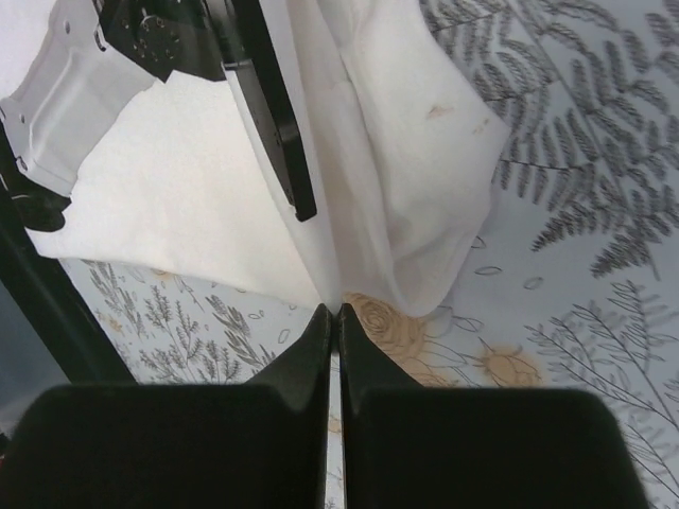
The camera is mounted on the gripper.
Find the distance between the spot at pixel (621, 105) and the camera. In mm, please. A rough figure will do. ~110 mm.
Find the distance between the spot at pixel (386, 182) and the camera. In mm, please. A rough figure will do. ~139 mm.
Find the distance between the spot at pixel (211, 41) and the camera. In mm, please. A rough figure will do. ~124 mm.
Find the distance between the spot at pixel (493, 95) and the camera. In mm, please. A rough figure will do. ~123 mm.
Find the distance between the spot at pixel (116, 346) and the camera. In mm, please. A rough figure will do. ~316 mm.
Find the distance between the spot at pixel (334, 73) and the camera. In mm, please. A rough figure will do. ~130 mm.
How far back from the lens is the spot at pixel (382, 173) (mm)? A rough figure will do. ~139 mm.
